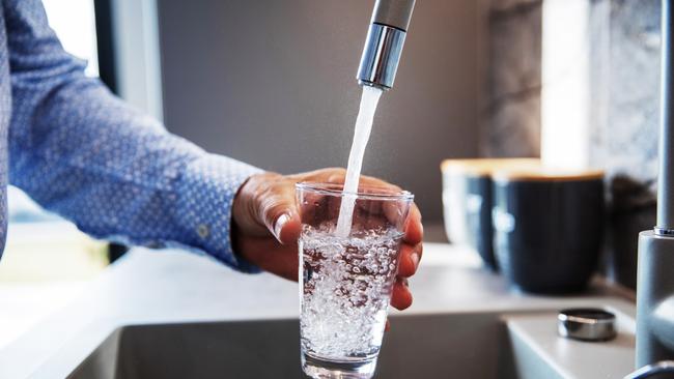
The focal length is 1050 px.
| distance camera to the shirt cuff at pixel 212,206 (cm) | 93.1 |
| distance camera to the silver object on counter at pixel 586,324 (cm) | 84.3 |
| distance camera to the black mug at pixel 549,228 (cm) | 97.1 |
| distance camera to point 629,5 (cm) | 95.8 |
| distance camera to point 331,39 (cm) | 78.8 |
